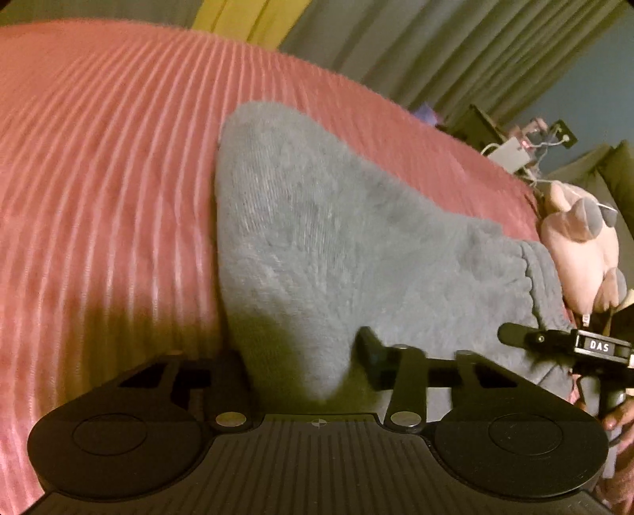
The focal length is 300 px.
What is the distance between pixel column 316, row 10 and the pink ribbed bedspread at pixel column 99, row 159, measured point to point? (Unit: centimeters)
approximately 98.0 centimeters
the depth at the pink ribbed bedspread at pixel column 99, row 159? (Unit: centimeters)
approximately 14.3 centimeters
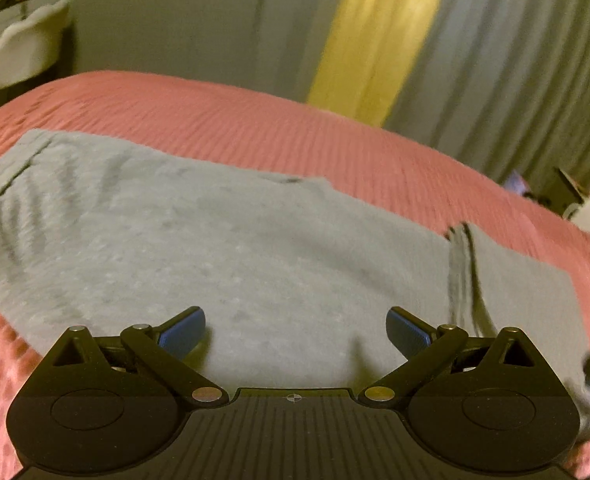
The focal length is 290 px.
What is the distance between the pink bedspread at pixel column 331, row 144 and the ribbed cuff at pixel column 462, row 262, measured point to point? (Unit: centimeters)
approximately 23.6 centimeters
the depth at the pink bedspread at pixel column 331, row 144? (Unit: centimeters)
approximately 39.4 centimeters
